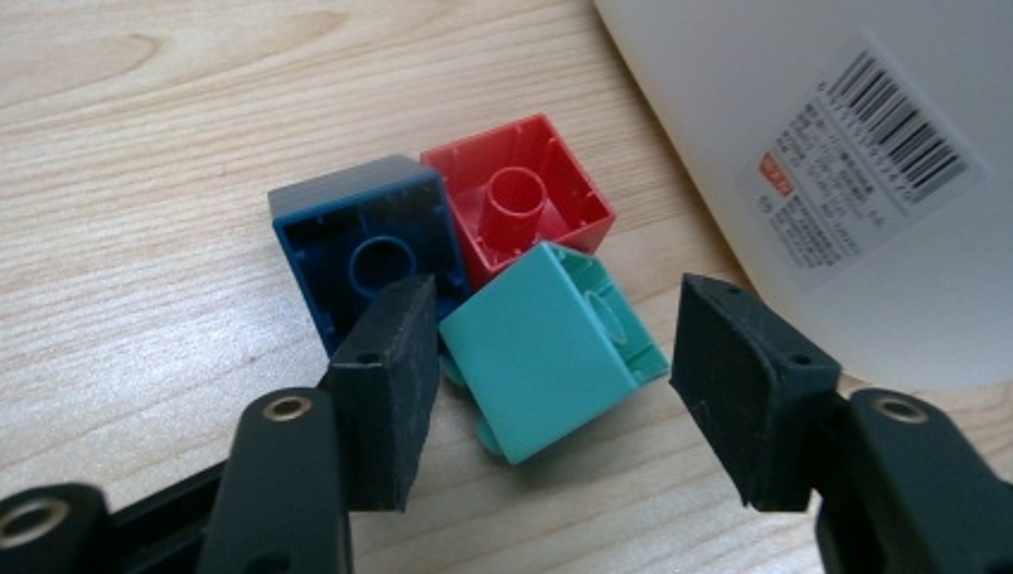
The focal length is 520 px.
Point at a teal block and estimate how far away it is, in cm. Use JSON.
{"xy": [543, 347], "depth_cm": 9.2}
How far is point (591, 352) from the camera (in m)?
0.088
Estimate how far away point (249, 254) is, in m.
0.119
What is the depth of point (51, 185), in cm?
11.8
